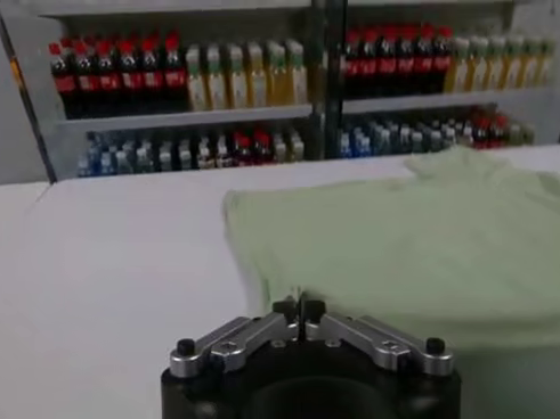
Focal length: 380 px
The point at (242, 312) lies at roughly 0.38 meters from the camera.
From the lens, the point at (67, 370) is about 0.32 meters away.
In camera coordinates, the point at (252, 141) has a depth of 1.46 meters.
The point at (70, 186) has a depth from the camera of 0.64 meters.
